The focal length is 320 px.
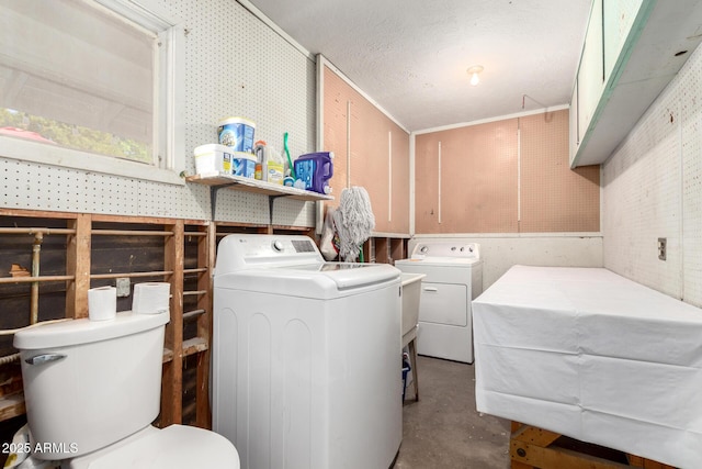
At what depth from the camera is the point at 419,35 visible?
212cm

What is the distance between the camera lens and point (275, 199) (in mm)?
2039

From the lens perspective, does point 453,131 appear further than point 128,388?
Yes

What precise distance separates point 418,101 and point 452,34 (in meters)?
1.06

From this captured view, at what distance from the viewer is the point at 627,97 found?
5.27 feet

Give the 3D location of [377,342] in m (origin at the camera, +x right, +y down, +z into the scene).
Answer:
(0.12, 0.49, 1.45)

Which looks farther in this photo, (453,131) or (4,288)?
(453,131)

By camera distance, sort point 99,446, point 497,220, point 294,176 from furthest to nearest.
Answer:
point 497,220, point 294,176, point 99,446

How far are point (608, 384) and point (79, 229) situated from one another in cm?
192

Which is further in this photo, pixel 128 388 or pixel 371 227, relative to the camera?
pixel 371 227

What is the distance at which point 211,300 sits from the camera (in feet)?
5.31

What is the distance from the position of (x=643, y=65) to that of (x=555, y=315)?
3.67 feet

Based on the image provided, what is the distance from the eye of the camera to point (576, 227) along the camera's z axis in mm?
3240

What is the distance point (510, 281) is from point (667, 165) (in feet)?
3.05

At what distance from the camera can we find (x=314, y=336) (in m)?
1.19

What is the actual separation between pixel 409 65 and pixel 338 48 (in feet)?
1.92

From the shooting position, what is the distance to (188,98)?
5.06ft

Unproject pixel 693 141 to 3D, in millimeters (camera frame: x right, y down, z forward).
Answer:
(1390, -378, 1282)

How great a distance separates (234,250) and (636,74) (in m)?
1.97

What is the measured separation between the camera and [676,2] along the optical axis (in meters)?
0.94

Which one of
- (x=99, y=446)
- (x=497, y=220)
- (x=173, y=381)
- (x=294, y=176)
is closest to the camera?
(x=99, y=446)

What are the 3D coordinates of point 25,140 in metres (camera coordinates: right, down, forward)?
(-1.10, -0.32, 1.07)

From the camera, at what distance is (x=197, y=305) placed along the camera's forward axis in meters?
1.64
